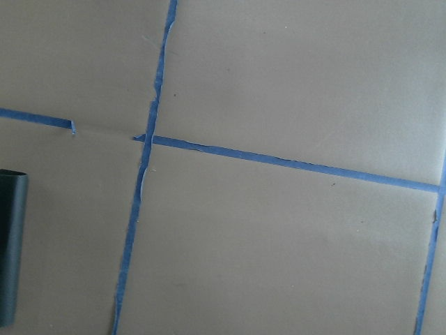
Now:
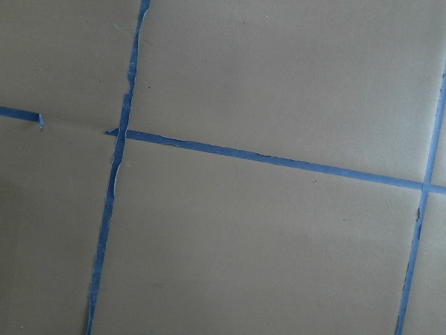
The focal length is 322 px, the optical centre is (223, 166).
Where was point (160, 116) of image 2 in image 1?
[185, 123]
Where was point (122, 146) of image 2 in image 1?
[149, 151]
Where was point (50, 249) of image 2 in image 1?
[80, 250]
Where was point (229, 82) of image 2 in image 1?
[250, 89]
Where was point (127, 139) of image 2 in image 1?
[153, 144]
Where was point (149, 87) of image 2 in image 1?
[174, 95]
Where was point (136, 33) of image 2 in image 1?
[162, 44]
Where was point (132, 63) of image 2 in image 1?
[158, 73]
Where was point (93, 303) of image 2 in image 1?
[121, 303]
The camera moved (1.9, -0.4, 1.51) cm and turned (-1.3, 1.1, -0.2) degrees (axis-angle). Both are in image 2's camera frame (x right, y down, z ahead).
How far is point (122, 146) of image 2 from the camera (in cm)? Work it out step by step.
Same point in image 1: (149, 151)
Lens distortion: small
With the camera's turn undone = (149, 151) rotated by (1.3, -1.1, 0.2) degrees = (142, 143)
Disparity in x = 142 - 122 = 20 px
Pixels from centre = 142 - 223 = -81 px
Depth = (focal length * move right - pixels from centre * move ahead) / disparity = (322 * 1.9 - (-81) * 1.51) / 20 = (611.8 - (-122.31)) / 20 = 734.11 / 20 = 36.7 cm
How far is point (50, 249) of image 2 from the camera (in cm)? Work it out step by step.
Same point in image 1: (80, 250)
Lens distortion: small
With the camera's turn undone = (80, 250) rotated by (1.3, -1.1, 0.2) degrees = (73, 242)
Disparity in x = 73 - 50 = 23 px
Pixels from centre = 73 - 223 = -150 px
Depth = (focal length * move right - pixels from centre * move ahead) / disparity = (322 * 1.9 - (-150) * 1.51) / 23 = (611.8 - (-226.5)) / 23 = 838.3 / 23 = 36.4 cm
